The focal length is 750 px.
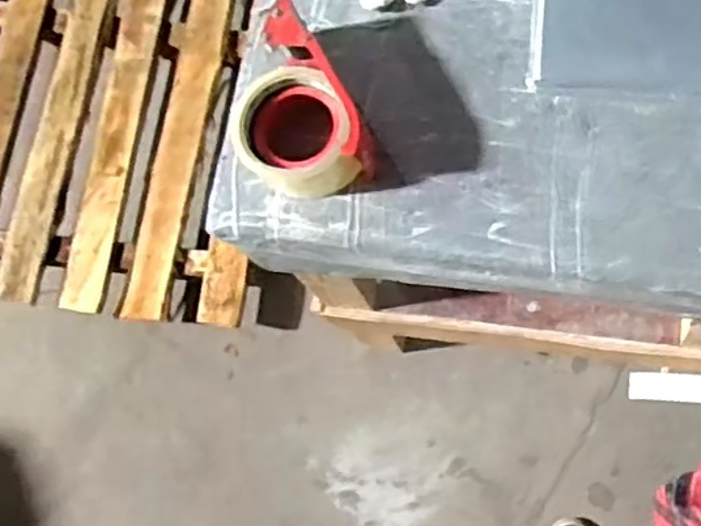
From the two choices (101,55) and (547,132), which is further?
(101,55)

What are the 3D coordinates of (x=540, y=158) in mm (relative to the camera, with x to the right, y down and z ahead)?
(156, -85, 596)

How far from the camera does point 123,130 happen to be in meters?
1.279

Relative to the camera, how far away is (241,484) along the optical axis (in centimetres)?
118.5

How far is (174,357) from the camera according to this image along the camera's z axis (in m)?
1.245

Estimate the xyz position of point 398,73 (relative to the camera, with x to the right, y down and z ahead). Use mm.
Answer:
(45, -156, 638)

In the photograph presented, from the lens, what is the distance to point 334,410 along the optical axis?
3.917ft

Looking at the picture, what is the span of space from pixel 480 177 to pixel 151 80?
2.716 feet

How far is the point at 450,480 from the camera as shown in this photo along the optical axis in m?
1.114

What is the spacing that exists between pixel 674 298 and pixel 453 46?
27.8 centimetres

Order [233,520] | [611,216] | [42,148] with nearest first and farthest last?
1. [611,216]
2. [233,520]
3. [42,148]

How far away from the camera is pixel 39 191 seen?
1.277 m

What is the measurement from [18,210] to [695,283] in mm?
1035

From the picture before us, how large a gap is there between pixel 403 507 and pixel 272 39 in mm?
766

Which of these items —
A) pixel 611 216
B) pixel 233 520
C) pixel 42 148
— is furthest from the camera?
pixel 42 148

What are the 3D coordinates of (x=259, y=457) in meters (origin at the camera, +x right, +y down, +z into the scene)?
(-0.121, 0.293, 1.191)

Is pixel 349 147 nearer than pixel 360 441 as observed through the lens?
Yes

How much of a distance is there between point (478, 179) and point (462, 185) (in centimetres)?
1.3

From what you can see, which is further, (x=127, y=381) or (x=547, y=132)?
(x=127, y=381)

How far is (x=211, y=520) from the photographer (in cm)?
116.9

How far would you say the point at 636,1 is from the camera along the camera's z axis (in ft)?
1.848

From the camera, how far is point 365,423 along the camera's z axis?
46.67 inches

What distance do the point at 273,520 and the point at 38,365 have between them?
41.0 centimetres
